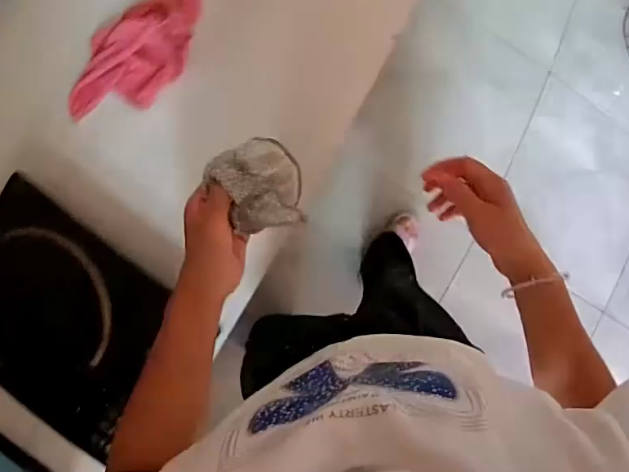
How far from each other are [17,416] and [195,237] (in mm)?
608

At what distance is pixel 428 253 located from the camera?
146.0 centimetres

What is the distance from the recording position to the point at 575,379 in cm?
42.0

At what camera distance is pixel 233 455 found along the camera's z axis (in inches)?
11.78

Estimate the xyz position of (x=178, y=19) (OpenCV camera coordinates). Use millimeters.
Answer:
(-186, -296, 630)

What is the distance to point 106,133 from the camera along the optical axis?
2.103 ft

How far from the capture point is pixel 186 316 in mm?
428

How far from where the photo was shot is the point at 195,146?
66.7 cm

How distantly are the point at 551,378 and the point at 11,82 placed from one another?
2.588ft

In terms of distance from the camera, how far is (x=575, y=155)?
151.6cm

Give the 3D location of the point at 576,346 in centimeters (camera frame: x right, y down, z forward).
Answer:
(24.6, 11.0, 42.1)

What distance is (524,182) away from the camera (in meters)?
1.53

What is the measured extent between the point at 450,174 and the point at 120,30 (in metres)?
0.48

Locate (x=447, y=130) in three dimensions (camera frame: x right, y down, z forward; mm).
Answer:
(412, -313, 1488)

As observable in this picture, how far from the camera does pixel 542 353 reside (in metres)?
0.44
